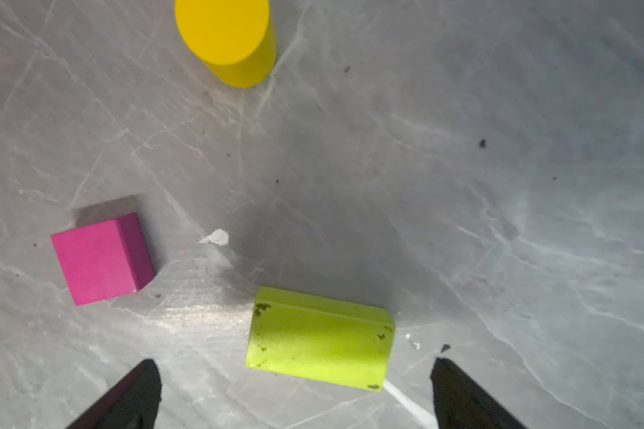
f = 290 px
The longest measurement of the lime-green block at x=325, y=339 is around 5.9 cm.
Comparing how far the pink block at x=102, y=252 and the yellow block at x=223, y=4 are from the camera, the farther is the pink block.
